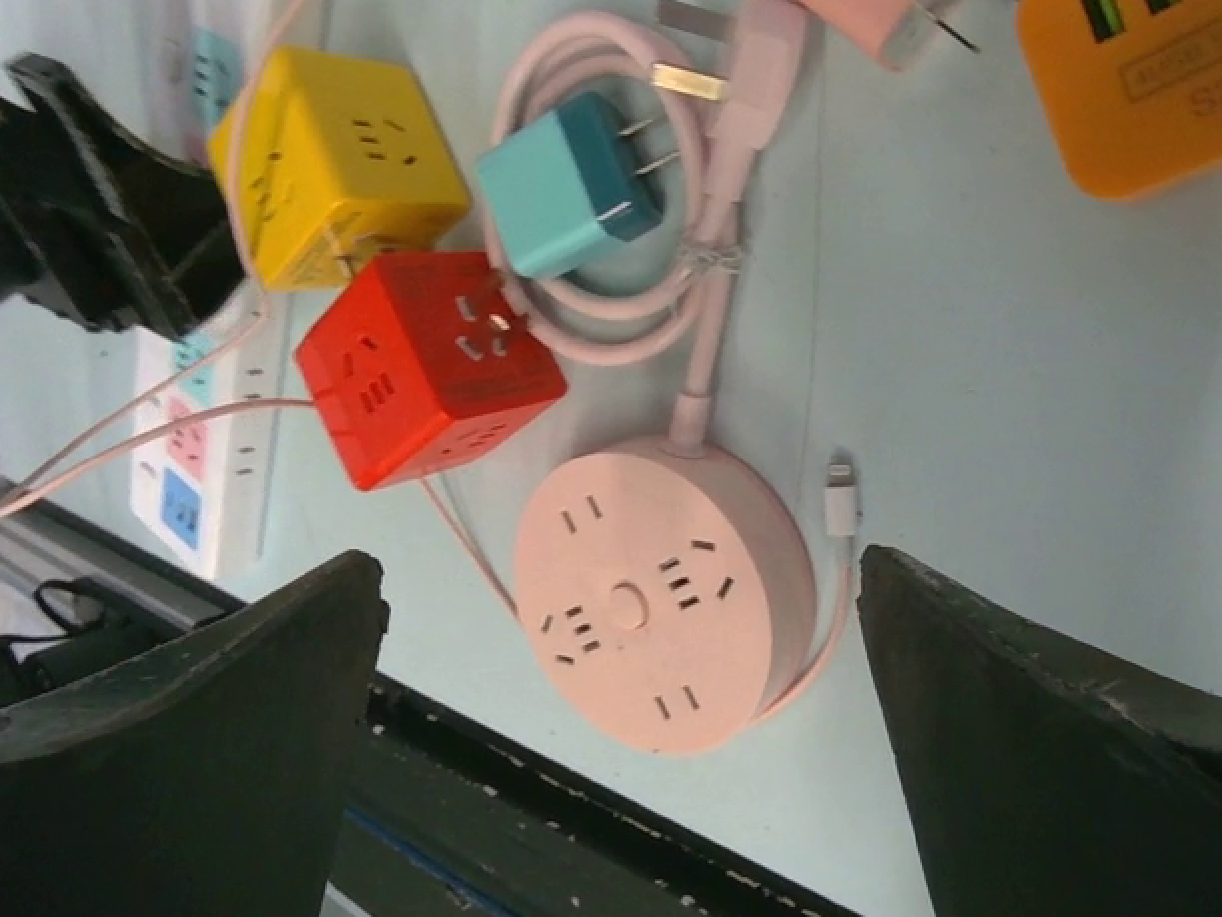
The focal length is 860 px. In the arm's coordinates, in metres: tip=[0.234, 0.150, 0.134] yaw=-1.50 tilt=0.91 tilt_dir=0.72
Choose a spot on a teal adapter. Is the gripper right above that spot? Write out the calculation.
Teal adapter: at (570, 200)
Where the gripper would land: (882, 457)
Offset right in the picture ~ -0.084 m
Offset up in the picture ~ 0.071 m
Picture right, in the arm's axes = (cos(yaw), sin(yaw)) = (cos(-1.50), sin(-1.50)) = (0.071, -0.997)
Picture up, in the arm's axes = (-sin(yaw), cos(yaw)) = (0.997, 0.071)
Move = offset right * picture right + offset up * picture up = -0.084 * (0.071, -0.997) + 0.071 * (0.997, 0.071) = (0.065, 0.089) m
New position = tip + move = (0.234, 0.150) + (0.065, 0.089) = (0.299, 0.239) m
Distance to move = sqrt(0.065**2 + 0.089**2) = 0.110 m
Lined up (within 0.02 m)? 0.110 >= 0.02, so no
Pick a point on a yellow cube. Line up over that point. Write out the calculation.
Yellow cube: at (352, 190)
Where the gripper would land: (882, 457)
Offset right in the picture ~ -0.156 m
Offset up in the picture ~ 0.077 m
Picture right, in the arm's axes = (cos(yaw), sin(yaw)) = (cos(-1.50), sin(-1.50)) = (0.071, -0.997)
Picture up, in the arm's axes = (-sin(yaw), cos(yaw)) = (0.997, 0.071)
Move = offset right * picture right + offset up * picture up = -0.156 * (0.071, -0.997) + 0.077 * (0.997, 0.071) = (0.066, 0.161) m
New position = tip + move = (0.234, 0.150) + (0.066, 0.161) = (0.300, 0.311) m
Distance to move = sqrt(0.066**2 + 0.161**2) = 0.174 m
Lined up to begin with (within 0.02 m)? 0.174 >= 0.02, so no
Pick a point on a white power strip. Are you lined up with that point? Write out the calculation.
White power strip: at (200, 470)
Where the gripper would land: (882, 457)
Offset right in the picture ~ -0.350 m
Offset up in the picture ~ -0.045 m
Picture right, in the arm's axes = (cos(yaw), sin(yaw)) = (cos(-1.50), sin(-1.50)) = (0.071, -0.997)
Picture up, in the arm's axes = (-sin(yaw), cos(yaw)) = (0.997, 0.071)
Move = offset right * picture right + offset up * picture up = -0.350 * (0.071, -0.997) + (-0.045) * (0.997, 0.071) = (-0.070, 0.346) m
New position = tip + move = (0.234, 0.150) + (-0.070, 0.346) = (0.164, 0.496) m
Distance to move = sqrt((-0.070)**2 + 0.346**2) = 0.353 m
Lined up (within 0.02 m)? 0.353 >= 0.02, so no
